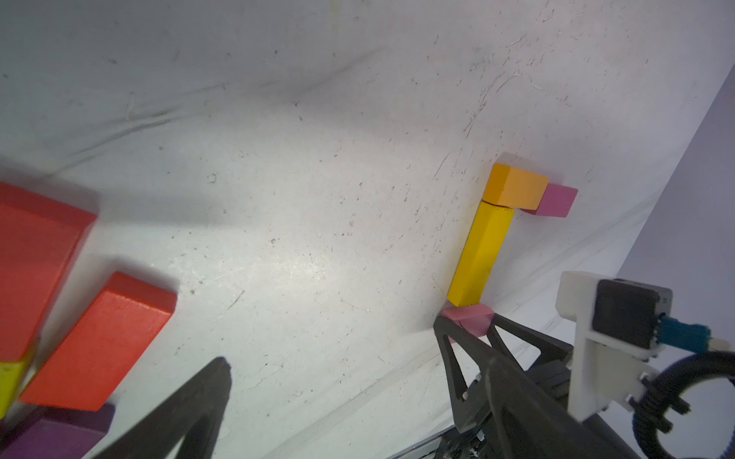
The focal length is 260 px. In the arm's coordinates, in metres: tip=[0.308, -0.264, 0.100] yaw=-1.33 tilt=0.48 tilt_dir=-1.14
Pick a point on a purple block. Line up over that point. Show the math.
Purple block: pixel (57, 432)
Going straight down, the gripper lands at: (302, 266)
Error right in the picture ≈ -0.122 m
Error up in the picture ≈ -0.044 m
Picture right, in the arm's axes = (cos(yaw), sin(yaw)) = (cos(-1.33), sin(-1.33)) = (0.238, -0.971)
Picture up, in the arm's axes = (-sin(yaw), cos(yaw)) = (0.971, 0.238)
Move = error right × picture right + error up × picture up = -0.122 × (0.238, -0.971) + (-0.044) × (0.971, 0.238) = (-0.072, 0.108) m
New position = tip + move = (0.308, -0.264) + (-0.072, 0.108) = (0.236, -0.156) m
Distance to move = √((-0.072)² + 0.108²) = 0.130 m
Lined up before moving (within 0.02 m)? 0.130 ≥ 0.02, so no
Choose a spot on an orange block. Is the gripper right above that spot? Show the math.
Orange block: pixel (103, 346)
Going straight down, the gripper lands at: (302, 266)
Error right in the picture ≈ -0.094 m
Error up in the picture ≈ -0.007 m
Picture right, in the arm's axes = (cos(yaw), sin(yaw)) = (cos(-1.33), sin(-1.33)) = (0.238, -0.971)
Picture up, in the arm's axes = (-sin(yaw), cos(yaw)) = (0.971, 0.238)
Move = error right × picture right + error up × picture up = -0.094 × (0.238, -0.971) + (-0.007) × (0.971, 0.238) = (-0.029, 0.090) m
New position = tip + move = (0.308, -0.264) + (-0.029, 0.090) = (0.279, -0.174) m
Distance to move = √((-0.029)² + 0.090²) = 0.095 m
Lined up (within 0.02 m)? 0.095 ≥ 0.02, so no
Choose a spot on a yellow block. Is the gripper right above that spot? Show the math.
Yellow block: pixel (494, 217)
Going straight down, the gripper lands at: (302, 266)
Error right in the picture ≈ 0.155 m
Error up in the picture ≈ 0.010 m
Picture right, in the arm's axes = (cos(yaw), sin(yaw)) = (cos(-1.33), sin(-1.33)) = (0.238, -0.971)
Picture up, in the arm's axes = (-sin(yaw), cos(yaw)) = (0.971, 0.238)
Move = error right × picture right + error up × picture up = 0.155 × (0.238, -0.971) + 0.010 × (0.971, 0.238) = (0.047, -0.148) m
New position = tip + move = (0.308, -0.264) + (0.047, -0.148) = (0.355, -0.412) m
Distance to move = √(0.047² + (-0.148)²) = 0.155 m
Lined up (within 0.02 m)? 0.155 ≥ 0.02, so no
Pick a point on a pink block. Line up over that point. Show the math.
Pink block: pixel (557, 199)
Going straight down, the gripper lands at: (302, 266)
Error right in the picture ≈ 0.243 m
Error up in the picture ≈ 0.012 m
Picture right, in the arm's axes = (cos(yaw), sin(yaw)) = (cos(-1.33), sin(-1.33)) = (0.238, -0.971)
Picture up, in the arm's axes = (-sin(yaw), cos(yaw)) = (0.971, 0.238)
Move = error right × picture right + error up × picture up = 0.243 × (0.238, -0.971) + 0.012 × (0.971, 0.238) = (0.069, -0.233) m
New position = tip + move = (0.308, -0.264) + (0.069, -0.233) = (0.377, -0.497) m
Distance to move = √(0.069² + (-0.233)²) = 0.243 m
Lined up before moving (within 0.02 m)? 0.243 ≥ 0.02, so no
